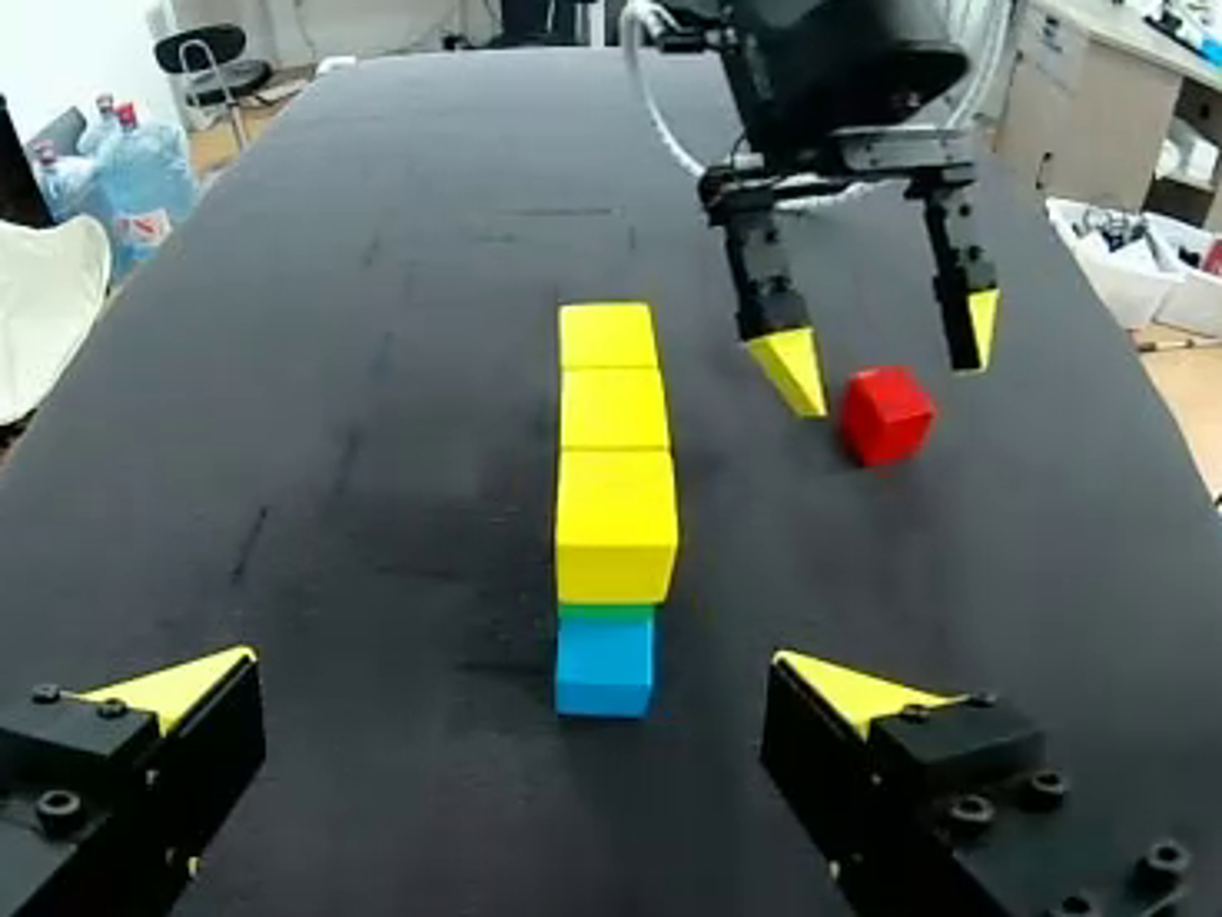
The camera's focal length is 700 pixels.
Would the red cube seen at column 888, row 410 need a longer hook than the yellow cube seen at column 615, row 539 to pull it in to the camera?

yes

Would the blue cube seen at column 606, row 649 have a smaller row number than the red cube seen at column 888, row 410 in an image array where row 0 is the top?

no

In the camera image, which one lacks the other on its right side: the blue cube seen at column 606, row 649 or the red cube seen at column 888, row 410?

the red cube

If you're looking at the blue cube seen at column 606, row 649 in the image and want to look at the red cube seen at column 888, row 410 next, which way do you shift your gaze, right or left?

right

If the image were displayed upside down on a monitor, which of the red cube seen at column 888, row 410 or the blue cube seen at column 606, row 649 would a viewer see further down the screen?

the red cube

